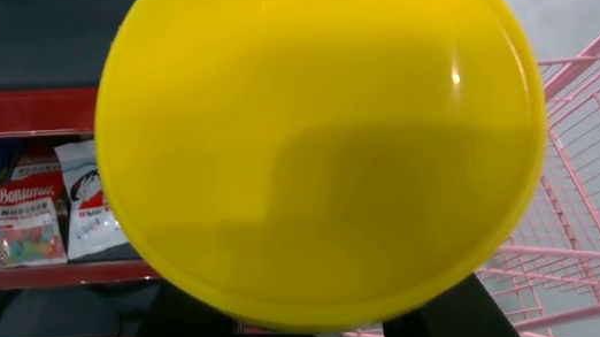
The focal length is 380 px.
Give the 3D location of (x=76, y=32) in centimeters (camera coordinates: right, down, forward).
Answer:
(-21.4, -13.0, 34.3)

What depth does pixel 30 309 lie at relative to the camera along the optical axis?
954 mm

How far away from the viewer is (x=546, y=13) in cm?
210.8

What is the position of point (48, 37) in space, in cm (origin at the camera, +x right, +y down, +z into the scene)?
(-23.8, -12.4, 33.7)

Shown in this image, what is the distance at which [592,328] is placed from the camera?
46.54 inches

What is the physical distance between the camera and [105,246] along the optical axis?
650 mm

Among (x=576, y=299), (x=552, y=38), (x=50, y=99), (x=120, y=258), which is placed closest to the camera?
(x=50, y=99)

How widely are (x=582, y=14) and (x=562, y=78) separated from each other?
73.10 inches

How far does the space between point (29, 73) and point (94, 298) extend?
868mm

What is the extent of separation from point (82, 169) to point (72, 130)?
432 millimetres

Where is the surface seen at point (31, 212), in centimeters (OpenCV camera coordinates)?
(-48.5, 7.9, 64.0)

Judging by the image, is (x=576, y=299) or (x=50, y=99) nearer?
(x=50, y=99)

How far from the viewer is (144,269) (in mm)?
663

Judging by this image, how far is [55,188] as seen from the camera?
663 millimetres

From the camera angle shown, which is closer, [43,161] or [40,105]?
[40,105]

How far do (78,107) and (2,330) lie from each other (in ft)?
3.254

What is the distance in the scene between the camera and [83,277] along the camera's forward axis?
649mm

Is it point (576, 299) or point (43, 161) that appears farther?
point (576, 299)

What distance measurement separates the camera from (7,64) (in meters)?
0.311

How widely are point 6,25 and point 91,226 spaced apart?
40.2 centimetres

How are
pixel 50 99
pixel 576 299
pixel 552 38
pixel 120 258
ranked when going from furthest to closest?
pixel 552 38, pixel 576 299, pixel 120 258, pixel 50 99

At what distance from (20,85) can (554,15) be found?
251.9 centimetres

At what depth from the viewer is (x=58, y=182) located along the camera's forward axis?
2.193 feet
